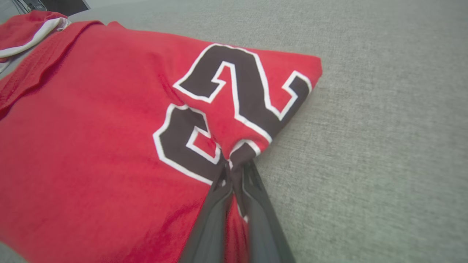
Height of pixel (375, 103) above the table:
0 mm
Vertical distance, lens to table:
89 mm
